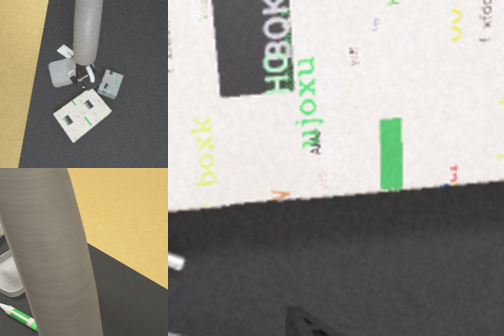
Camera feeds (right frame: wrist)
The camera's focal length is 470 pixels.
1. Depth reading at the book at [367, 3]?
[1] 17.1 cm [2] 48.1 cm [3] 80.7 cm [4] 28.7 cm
1
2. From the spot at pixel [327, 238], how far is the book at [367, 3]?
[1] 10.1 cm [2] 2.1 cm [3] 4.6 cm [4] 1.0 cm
1
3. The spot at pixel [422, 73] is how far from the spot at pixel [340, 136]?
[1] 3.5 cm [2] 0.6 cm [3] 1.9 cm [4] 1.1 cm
1
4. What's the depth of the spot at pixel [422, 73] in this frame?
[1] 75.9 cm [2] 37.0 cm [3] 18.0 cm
3
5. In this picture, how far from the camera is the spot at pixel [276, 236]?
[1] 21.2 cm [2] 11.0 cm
1
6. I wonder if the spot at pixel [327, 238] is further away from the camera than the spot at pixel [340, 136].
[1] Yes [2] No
1
